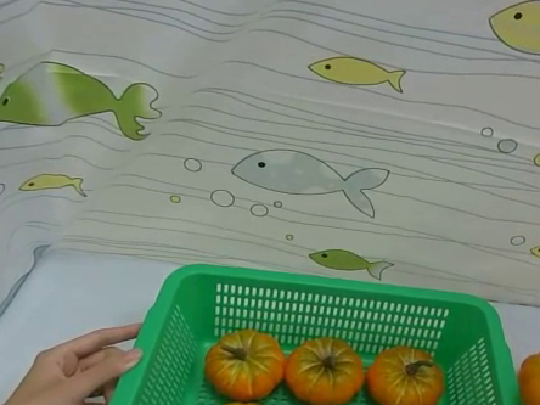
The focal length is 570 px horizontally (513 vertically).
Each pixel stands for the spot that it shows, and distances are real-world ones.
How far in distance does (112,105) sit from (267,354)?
312 millimetres

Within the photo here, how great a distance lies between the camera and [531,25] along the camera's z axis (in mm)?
480

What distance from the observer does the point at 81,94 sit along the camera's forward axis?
563mm

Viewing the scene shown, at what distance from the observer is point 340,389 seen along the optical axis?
1.845 feet

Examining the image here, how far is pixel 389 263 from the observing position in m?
0.692

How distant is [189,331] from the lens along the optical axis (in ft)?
2.004

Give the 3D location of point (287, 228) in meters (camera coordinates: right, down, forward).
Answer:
(0.022, 0.034, 0.678)

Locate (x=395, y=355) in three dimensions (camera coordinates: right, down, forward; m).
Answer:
(0.130, 0.177, 0.580)

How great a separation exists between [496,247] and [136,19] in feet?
1.543

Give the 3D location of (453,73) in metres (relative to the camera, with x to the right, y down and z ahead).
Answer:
(0.173, -0.136, 0.521)

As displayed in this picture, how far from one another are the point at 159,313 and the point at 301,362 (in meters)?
0.151

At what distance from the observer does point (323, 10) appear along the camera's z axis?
495 mm

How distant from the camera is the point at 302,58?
1.732ft

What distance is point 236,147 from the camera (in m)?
0.610

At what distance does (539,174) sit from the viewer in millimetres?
578
